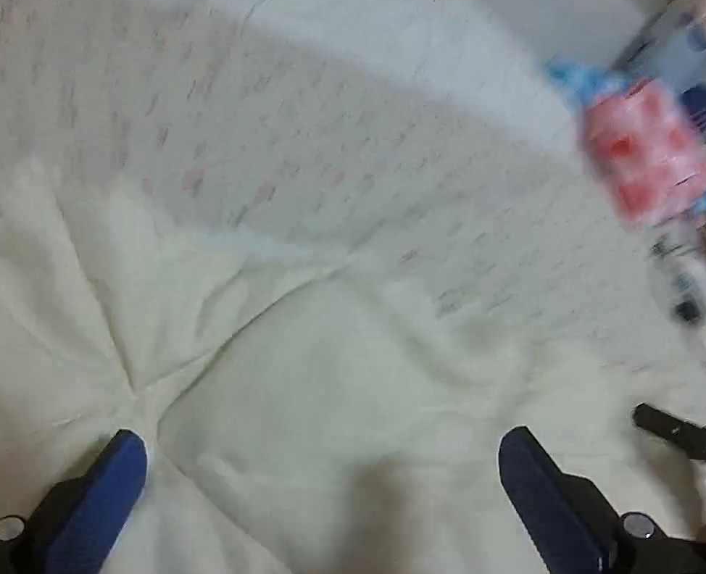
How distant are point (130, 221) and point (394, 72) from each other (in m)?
0.43

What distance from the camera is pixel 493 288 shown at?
0.33 metres

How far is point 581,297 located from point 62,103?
18.90 inches

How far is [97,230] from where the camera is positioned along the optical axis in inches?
7.41

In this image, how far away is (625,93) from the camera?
797 mm

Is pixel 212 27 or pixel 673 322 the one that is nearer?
pixel 212 27

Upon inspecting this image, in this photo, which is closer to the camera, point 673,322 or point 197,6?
point 197,6

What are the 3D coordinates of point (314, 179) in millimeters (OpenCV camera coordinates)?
(-26, -75, 304)

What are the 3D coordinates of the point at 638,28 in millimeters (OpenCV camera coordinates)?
(801, -722, 893)

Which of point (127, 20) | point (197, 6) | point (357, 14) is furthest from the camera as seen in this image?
point (357, 14)

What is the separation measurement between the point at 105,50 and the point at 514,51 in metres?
0.73

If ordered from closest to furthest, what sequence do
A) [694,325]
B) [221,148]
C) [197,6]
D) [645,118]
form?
1. [221,148]
2. [197,6]
3. [694,325]
4. [645,118]

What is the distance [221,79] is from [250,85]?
2.6 cm

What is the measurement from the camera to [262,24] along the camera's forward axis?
0.43 meters

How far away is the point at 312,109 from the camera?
36.9cm

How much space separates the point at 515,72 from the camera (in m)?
0.69

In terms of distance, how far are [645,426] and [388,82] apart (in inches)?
17.57

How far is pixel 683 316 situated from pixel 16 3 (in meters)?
1.02

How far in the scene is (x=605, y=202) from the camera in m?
0.66

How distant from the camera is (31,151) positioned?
19.5 cm

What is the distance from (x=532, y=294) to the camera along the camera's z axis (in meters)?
0.36

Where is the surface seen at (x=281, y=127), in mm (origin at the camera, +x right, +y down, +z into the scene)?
(-53, -123, 325)
